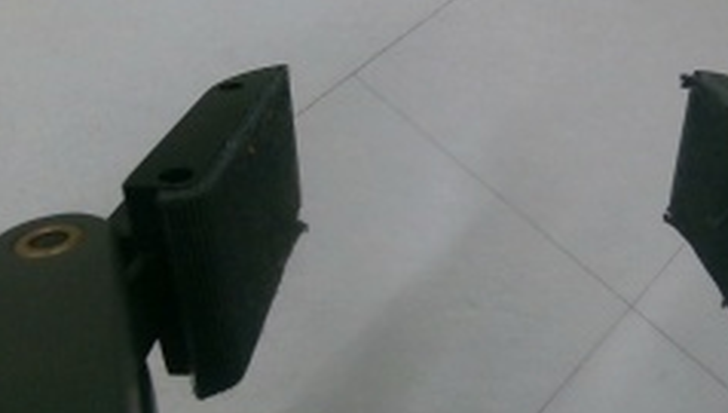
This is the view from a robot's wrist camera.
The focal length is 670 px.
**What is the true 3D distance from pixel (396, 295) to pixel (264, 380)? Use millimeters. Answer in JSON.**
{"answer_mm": 33}

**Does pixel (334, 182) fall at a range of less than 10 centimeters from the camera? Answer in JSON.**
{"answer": false}

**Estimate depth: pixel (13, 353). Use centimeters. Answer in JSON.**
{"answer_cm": 6.7}

